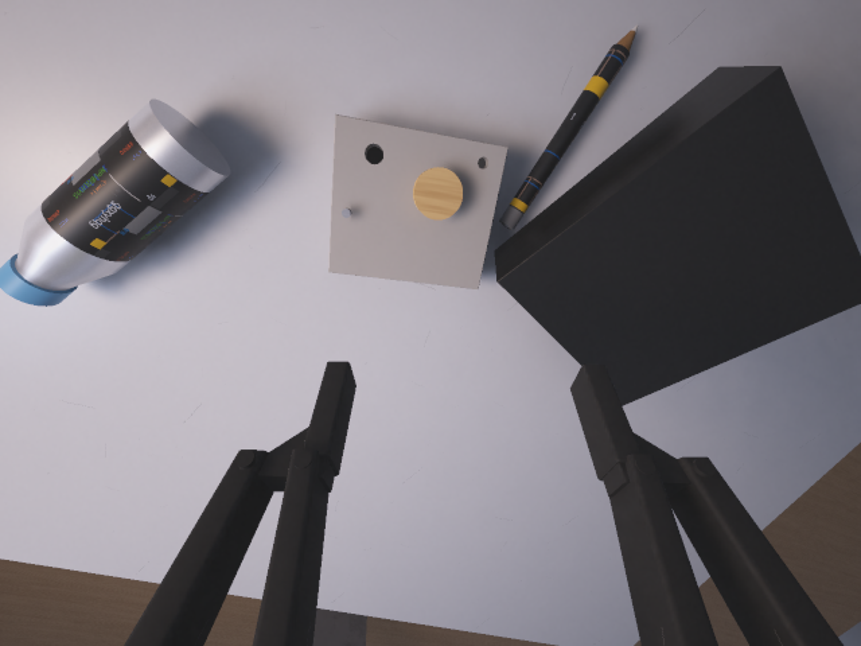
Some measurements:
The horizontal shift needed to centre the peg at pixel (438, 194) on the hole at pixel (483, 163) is 3.2 centimeters.
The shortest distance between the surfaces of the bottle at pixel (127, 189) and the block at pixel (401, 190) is 5.8 centimeters.
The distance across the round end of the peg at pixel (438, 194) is 2.9 centimeters.
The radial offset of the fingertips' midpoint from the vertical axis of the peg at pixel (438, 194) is 5.4 centimeters.
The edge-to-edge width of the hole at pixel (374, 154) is 1.1 centimeters.
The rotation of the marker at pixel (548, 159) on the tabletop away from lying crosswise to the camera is 58 deg.
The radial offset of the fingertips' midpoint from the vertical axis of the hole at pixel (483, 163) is 7.8 centimeters.
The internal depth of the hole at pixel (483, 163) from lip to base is 0.6 centimeters.
